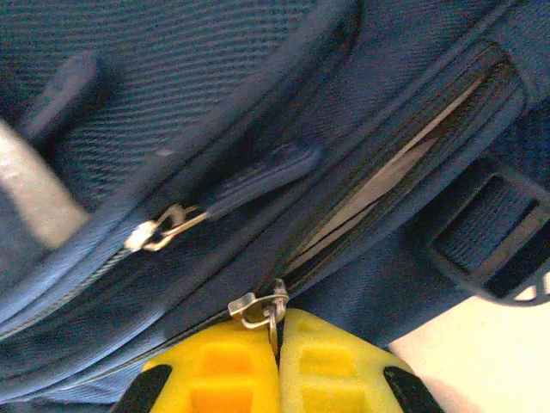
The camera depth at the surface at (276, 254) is 8.2 centimeters.
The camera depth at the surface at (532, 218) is 8.8 centimeters.
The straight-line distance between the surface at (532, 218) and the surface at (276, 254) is 6.9 centimeters.
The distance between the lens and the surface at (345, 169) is 8.0 centimeters.
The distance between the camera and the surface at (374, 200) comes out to 8.6 centimeters.
